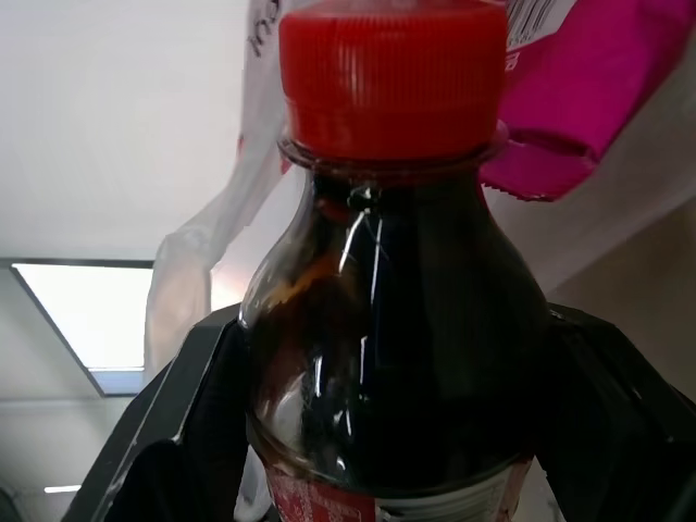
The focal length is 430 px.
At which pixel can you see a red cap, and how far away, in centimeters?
(392, 76), 5.4 centimeters

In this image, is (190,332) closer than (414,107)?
No

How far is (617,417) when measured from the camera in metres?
0.06

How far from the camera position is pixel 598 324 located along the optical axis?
0.236 ft

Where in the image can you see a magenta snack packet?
(587, 98)

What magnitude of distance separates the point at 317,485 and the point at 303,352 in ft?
0.07

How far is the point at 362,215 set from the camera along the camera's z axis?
0.06m

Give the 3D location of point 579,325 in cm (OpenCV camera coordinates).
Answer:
(4.0, 1.1, 7.3)

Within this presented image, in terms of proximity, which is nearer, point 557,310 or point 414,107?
point 414,107

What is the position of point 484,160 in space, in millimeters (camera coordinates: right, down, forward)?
(21, -15, 63)

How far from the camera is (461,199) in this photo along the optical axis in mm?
64

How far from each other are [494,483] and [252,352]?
0.04 metres

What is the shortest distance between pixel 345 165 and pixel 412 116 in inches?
0.45

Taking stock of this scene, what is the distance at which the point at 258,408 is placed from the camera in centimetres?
7.3

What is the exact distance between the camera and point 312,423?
0.217 ft

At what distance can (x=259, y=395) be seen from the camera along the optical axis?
73 mm

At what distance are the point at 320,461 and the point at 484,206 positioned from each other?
0.158ft

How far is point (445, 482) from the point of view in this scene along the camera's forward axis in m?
0.06
